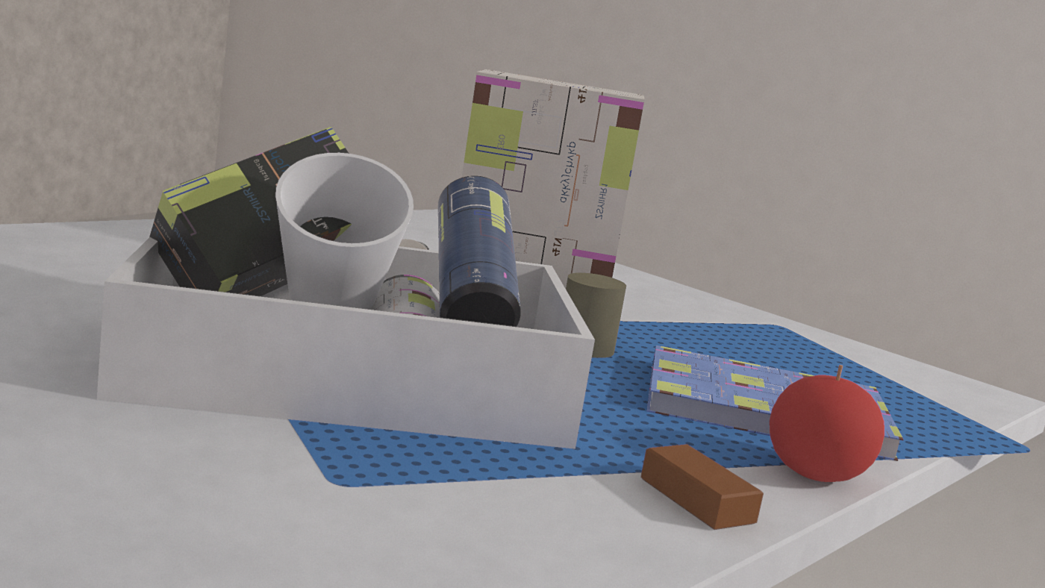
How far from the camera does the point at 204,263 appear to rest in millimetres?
724

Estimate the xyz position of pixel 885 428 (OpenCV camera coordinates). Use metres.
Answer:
(0.265, 0.098, 0.806)

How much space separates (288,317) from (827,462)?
0.350 meters

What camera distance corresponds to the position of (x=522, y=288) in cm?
88.7

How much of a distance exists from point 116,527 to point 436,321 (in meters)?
0.231

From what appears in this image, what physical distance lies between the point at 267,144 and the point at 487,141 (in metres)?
4.188

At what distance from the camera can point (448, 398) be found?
700mm

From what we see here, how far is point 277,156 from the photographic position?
773mm

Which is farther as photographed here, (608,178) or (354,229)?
(608,178)

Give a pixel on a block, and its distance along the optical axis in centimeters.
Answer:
(702,486), 63.9 centimeters

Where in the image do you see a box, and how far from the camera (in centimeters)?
[556,165], 96.0 centimeters

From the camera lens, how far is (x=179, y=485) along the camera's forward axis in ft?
1.911

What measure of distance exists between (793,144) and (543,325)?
3253 millimetres

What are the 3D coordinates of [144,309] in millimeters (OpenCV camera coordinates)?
(-227, 9, 664)

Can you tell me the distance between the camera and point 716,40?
3.987m

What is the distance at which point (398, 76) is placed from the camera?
460.4cm

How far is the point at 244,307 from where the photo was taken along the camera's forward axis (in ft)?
2.200

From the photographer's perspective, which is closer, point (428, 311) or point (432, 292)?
point (428, 311)

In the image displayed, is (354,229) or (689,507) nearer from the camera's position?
(689,507)
